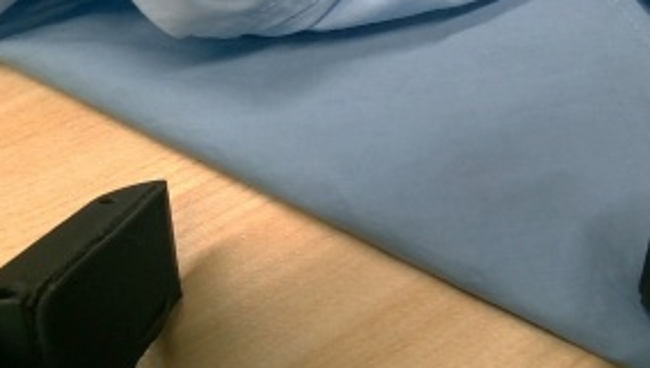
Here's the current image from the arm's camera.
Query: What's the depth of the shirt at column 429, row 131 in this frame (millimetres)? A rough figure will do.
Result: 104
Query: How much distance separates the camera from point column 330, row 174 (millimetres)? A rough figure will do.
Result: 98
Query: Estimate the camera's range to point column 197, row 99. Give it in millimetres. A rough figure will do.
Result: 116
